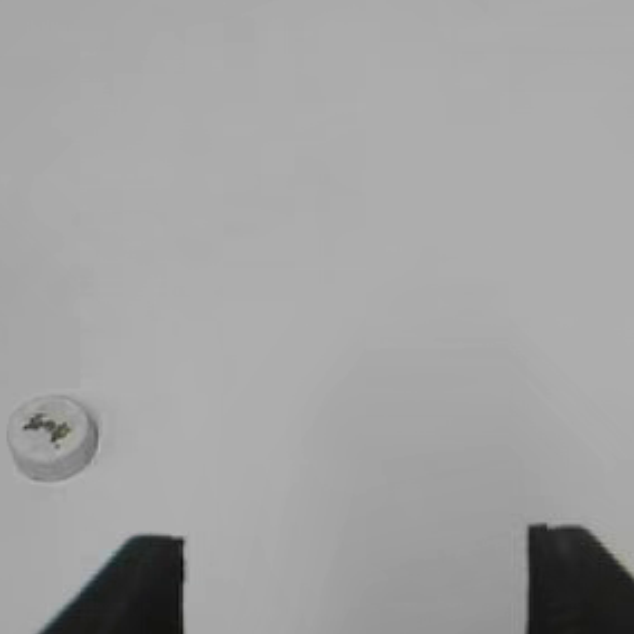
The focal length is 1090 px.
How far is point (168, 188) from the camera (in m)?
0.47
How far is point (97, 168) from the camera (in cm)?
48.0
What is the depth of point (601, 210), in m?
0.47
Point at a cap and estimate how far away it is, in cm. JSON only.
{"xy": [52, 434], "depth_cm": 38.5}
